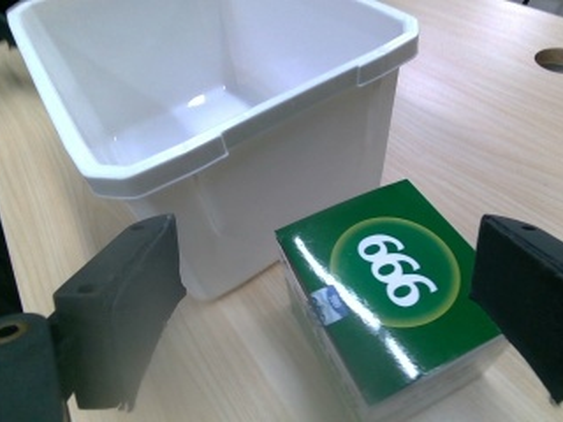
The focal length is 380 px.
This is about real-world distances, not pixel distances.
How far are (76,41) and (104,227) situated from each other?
15.0cm

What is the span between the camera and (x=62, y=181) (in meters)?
0.346

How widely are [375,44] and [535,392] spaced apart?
0.684 feet

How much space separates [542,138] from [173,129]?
322 millimetres

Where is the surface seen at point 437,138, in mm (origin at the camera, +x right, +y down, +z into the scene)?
(132, -62, 320)

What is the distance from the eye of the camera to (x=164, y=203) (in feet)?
0.540

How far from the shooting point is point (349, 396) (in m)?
0.158

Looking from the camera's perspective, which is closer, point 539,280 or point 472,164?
point 539,280

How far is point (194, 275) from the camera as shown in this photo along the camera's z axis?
0.215m

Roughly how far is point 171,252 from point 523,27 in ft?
1.599

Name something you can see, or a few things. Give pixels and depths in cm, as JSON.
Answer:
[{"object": "green box", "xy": [394, 282], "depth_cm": 15.8}]

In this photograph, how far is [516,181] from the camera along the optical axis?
0.919 feet

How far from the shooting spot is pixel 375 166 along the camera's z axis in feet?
0.818

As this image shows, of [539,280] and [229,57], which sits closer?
[539,280]

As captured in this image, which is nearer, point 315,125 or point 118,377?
point 118,377

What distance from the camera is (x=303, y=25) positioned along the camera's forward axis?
272 mm

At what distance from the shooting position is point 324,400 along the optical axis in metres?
0.203

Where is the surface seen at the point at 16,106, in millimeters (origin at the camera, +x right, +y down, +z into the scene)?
(-299, -118, 437)
